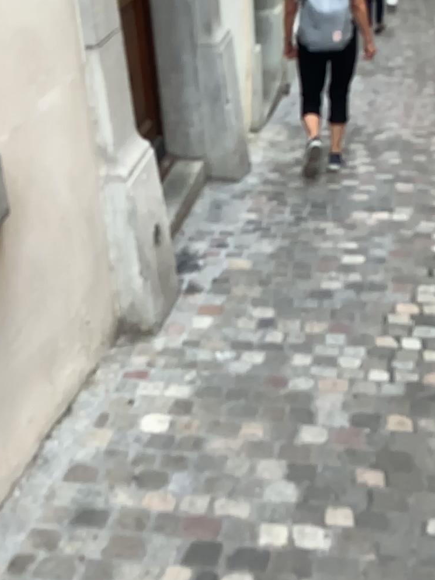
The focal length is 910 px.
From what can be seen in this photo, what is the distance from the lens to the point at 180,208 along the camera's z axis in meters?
4.84

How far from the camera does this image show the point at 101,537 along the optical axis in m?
2.35

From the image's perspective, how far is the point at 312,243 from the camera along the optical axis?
430 centimetres

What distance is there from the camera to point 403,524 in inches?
94.0

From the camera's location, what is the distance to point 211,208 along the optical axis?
482 cm

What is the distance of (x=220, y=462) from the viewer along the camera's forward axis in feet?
8.74

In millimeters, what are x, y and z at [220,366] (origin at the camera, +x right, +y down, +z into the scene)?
(9, 267, 3213)

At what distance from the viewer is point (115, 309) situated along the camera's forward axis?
3458mm

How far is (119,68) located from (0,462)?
1549 millimetres

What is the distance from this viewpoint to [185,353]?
10.9 ft

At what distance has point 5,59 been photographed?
2465 millimetres

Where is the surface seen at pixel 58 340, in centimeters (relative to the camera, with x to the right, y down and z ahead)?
(-51, 16, 295)

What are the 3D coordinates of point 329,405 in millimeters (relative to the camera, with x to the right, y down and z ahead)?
(357, 369, 2944)

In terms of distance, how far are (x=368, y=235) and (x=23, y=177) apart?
221cm
